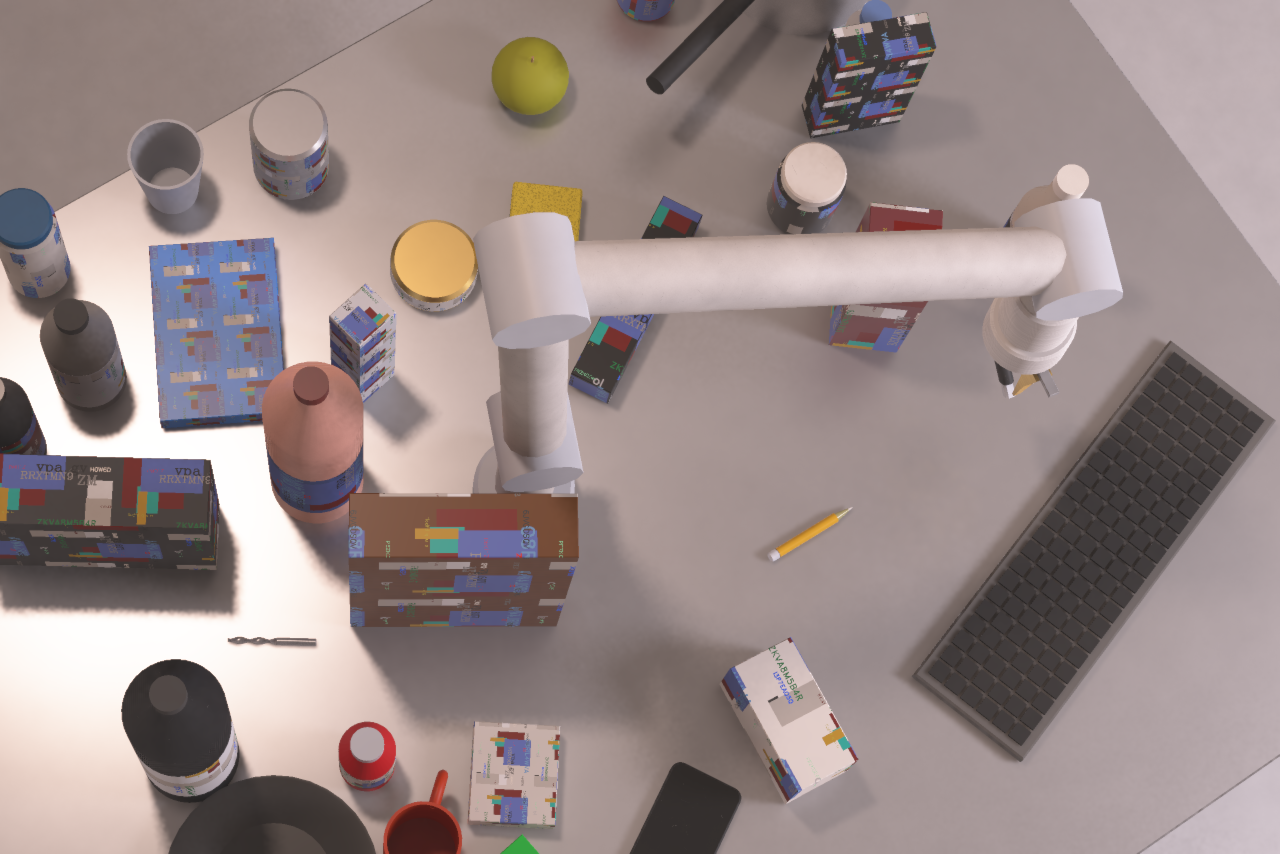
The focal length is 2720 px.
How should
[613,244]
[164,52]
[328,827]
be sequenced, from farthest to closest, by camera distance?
[164,52]
[328,827]
[613,244]

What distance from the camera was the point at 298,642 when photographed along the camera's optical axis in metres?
2.532

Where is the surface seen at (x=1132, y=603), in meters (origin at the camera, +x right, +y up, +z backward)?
(0.474, -0.170, -2.613)

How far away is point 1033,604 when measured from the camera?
260.1cm

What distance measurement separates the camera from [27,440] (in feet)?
8.094

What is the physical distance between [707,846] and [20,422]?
73.5cm

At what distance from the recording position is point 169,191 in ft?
8.393

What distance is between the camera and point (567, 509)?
2.306 meters

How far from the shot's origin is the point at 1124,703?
260.0 centimetres

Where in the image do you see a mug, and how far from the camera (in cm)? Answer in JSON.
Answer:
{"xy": [424, 826], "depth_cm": 249.9}

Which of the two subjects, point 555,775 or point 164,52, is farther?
point 164,52

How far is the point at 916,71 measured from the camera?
2617 mm

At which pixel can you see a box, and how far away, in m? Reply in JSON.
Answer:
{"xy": [868, 74], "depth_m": 2.595}

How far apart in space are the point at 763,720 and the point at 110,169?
4.746 feet

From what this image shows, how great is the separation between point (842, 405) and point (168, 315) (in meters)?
0.656

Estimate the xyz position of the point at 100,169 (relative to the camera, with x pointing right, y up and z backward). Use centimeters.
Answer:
(-70.0, 33.4, -352.4)

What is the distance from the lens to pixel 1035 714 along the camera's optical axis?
8.434ft

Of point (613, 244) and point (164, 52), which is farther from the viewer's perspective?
point (164, 52)

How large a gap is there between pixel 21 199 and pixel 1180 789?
3.985 feet
